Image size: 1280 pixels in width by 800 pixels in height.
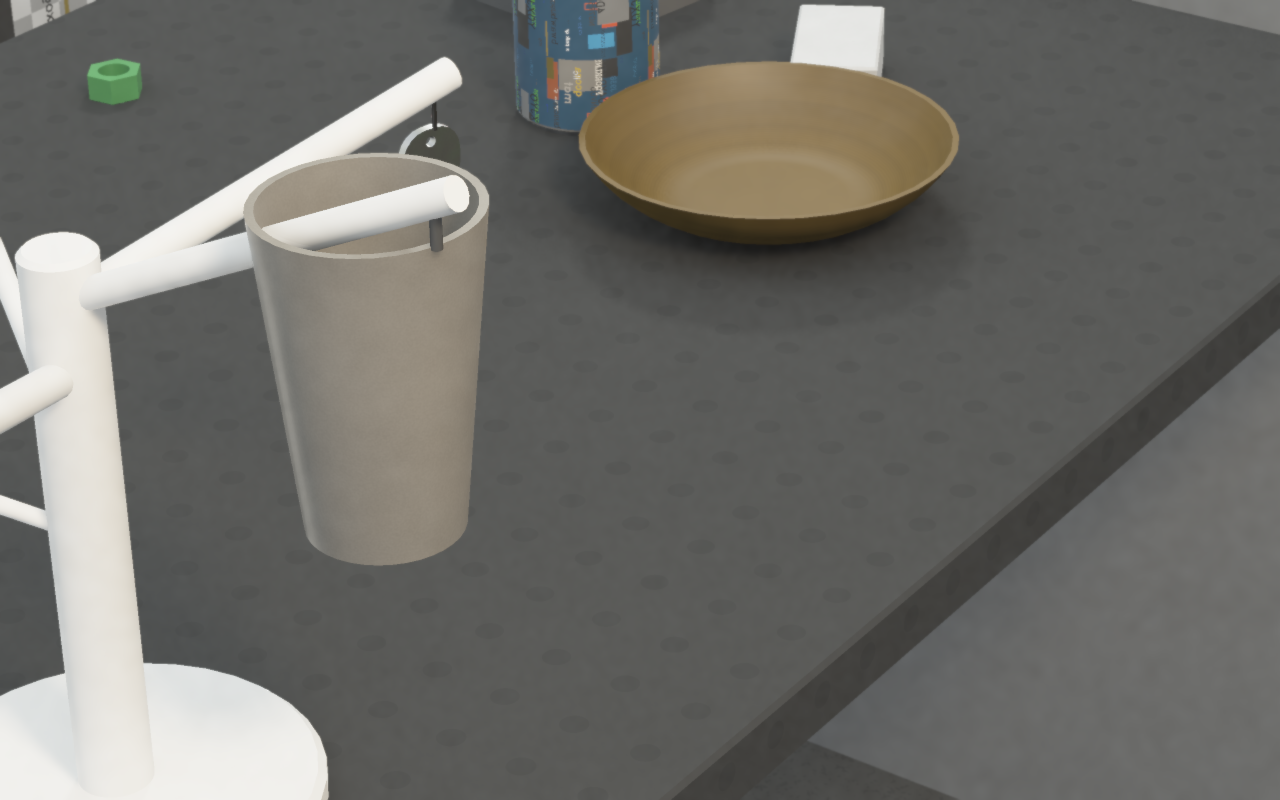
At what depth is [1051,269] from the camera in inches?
59.79

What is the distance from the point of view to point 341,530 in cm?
101.7

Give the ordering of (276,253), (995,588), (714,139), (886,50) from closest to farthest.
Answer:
(276,253) → (714,139) → (886,50) → (995,588)

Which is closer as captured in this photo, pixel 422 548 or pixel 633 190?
pixel 422 548

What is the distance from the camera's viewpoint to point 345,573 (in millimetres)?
1294

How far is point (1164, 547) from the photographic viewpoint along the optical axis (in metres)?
2.211

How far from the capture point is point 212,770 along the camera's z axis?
1.154 meters

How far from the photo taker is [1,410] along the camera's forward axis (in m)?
1.010

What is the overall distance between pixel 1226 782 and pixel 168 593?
3.803ft

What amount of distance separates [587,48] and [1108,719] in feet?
2.821

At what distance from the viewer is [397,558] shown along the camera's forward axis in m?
1.021

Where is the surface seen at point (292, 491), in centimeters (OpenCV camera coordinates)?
(-14.4, 3.8, 135.1)

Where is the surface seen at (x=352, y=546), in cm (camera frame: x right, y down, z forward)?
(-9.0, 4.6, 101.9)

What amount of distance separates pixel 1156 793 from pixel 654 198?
89.3 cm

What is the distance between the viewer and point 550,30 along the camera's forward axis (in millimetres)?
1630

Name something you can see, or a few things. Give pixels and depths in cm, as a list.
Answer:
- bowl [768, 149]: 162.8 cm

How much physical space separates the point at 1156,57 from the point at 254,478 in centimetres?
61.2

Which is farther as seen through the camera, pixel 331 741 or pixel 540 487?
pixel 540 487
